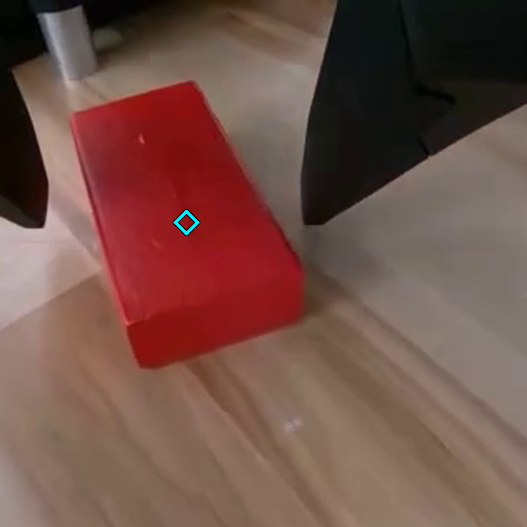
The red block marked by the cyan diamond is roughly 2.9 centimetres across.
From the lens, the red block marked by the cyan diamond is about 9.4 centimetres away.
